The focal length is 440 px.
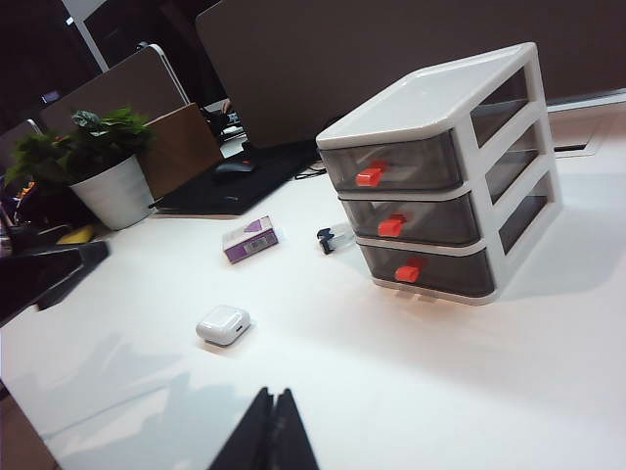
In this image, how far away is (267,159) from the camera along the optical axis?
1.003 m

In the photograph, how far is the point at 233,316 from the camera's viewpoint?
18.33 inches

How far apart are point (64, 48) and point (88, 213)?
12.058 ft

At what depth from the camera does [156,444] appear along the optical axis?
377 mm

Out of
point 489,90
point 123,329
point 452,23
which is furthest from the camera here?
point 452,23

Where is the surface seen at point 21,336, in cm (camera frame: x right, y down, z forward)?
(-47.4, 16.3, 71.0)

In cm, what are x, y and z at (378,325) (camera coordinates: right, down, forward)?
(5.3, 8.2, 39.8)

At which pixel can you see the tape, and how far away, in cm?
[333,238], 56.7 cm

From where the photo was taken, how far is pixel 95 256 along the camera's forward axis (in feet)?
1.036

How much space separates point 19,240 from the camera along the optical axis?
0.345m

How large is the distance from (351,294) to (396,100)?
0.194 metres

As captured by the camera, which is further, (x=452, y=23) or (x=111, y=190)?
(x=111, y=190)

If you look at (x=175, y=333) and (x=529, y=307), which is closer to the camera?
(x=529, y=307)

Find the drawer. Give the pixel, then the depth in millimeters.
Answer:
[445,176], 320 millimeters

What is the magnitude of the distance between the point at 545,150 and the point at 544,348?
188 mm

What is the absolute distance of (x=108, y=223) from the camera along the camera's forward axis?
41.48 inches

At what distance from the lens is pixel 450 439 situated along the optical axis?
279 millimetres

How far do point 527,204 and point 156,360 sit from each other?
41.5 cm

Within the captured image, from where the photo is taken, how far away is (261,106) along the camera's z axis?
1037 mm
